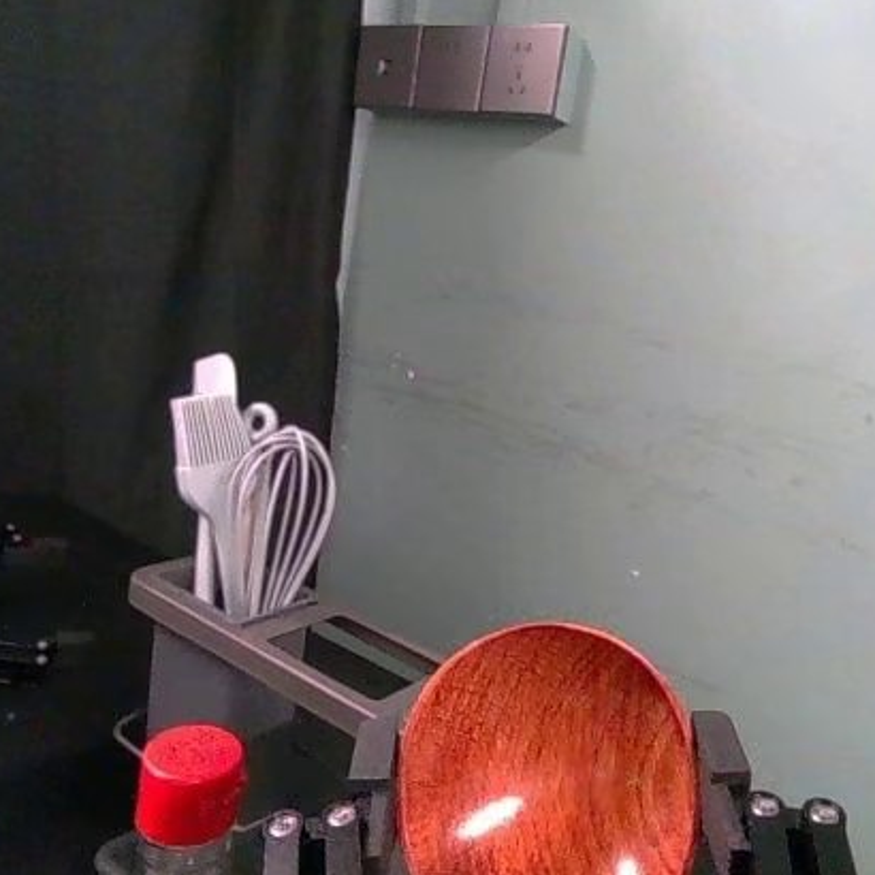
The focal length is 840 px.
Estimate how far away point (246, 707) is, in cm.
36.7
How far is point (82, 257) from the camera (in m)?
0.857
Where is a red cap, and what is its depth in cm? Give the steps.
Pixel: (193, 777)
Edge pixels: (185, 846), (197, 725)
Size in the image = √((197 - 185)² + (846 - 725)²) = 122 px
Physical size ≈ 3.4 cm
Depth = focal length · physical size / size in the image = 840 · 3.4 / 122 = 23.4 cm
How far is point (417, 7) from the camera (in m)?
0.923
